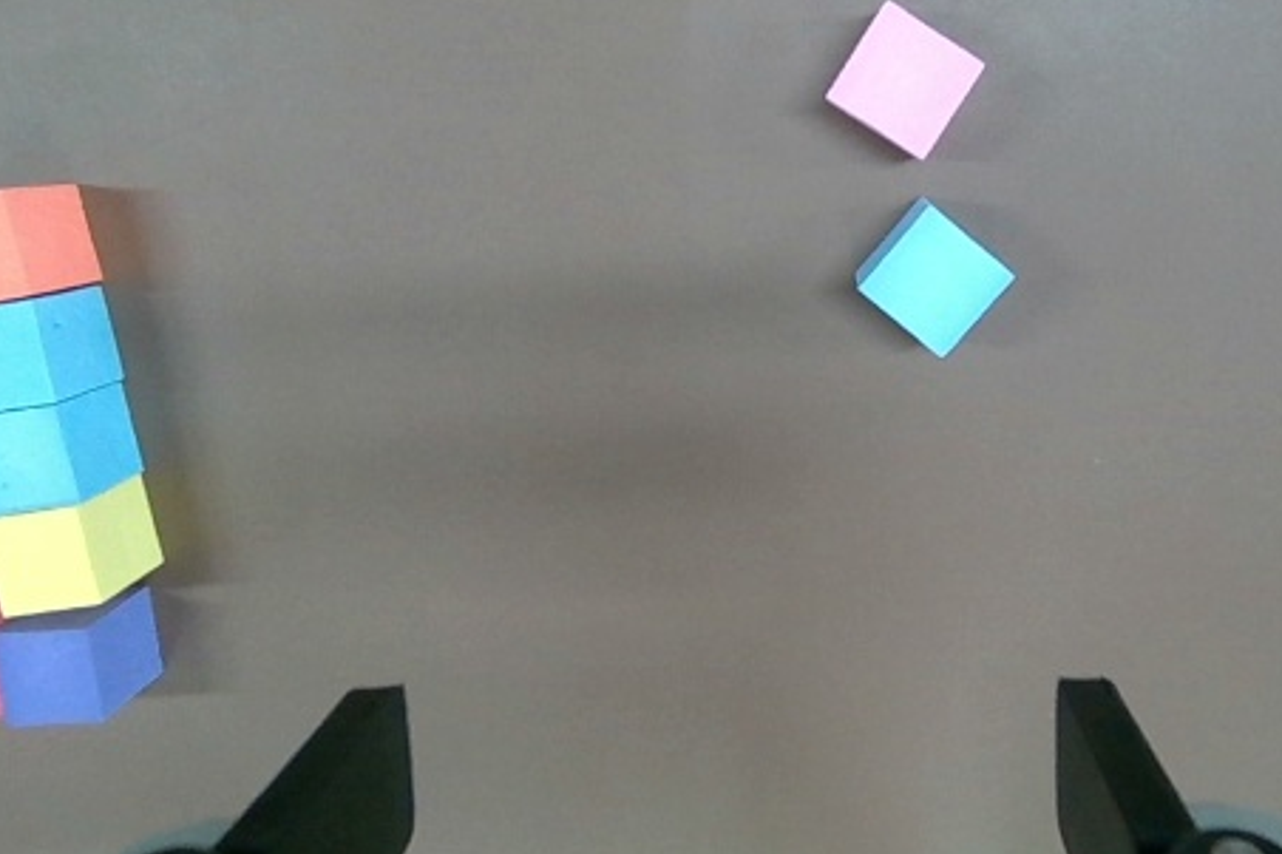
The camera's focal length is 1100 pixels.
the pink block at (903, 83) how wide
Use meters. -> 0.061 meters
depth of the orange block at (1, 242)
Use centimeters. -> 59.5 centimeters
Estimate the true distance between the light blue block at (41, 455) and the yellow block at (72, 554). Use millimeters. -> 60 millimeters
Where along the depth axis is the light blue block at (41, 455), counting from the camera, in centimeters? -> 61.3 centimeters
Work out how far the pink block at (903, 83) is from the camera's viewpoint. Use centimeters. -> 57.4 centimeters
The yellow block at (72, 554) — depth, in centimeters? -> 62.4 centimeters
